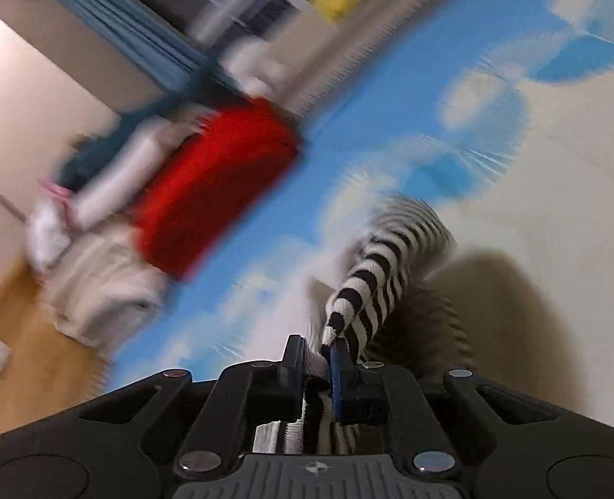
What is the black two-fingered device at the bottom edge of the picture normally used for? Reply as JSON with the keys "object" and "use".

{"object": "gripper", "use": "grasping and holding objects"}

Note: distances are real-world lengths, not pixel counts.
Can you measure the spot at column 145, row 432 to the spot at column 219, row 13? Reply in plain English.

The 3D distance between the spot at column 145, row 432 and the spot at column 219, row 13 comes to 282.0 cm.

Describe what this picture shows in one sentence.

A black gripper holds a black-and-white striped piece of fabric above a blue and cream patterned surface, with a pile of folded cloth items, including a red one, blurred in the background.

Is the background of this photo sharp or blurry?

The background is blurry, as if the camera was moving.

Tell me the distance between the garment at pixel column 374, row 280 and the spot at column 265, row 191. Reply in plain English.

The vector from the garment at pixel column 374, row 280 to the spot at column 265, row 191 has a length of 98.0 cm.

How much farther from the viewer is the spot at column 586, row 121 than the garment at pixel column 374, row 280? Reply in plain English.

The spot at column 586, row 121 sits deeper in the scene than the garment at pixel column 374, row 280, by 20.7 cm.

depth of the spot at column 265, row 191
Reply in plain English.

Seen from the camera, the spot at column 265, row 191 lies at a depth of 109.8 cm.

